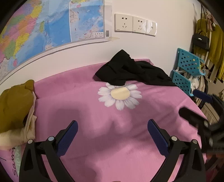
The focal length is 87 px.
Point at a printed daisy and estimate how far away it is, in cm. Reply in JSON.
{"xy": [120, 96], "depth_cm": 24.5}
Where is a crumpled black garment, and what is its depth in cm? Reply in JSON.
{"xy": [134, 72], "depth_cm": 28.4}
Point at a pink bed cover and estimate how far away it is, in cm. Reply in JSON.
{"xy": [78, 106], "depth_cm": 21.8}
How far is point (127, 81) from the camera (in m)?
0.298
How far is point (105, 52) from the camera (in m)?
0.277
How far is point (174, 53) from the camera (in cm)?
42.2
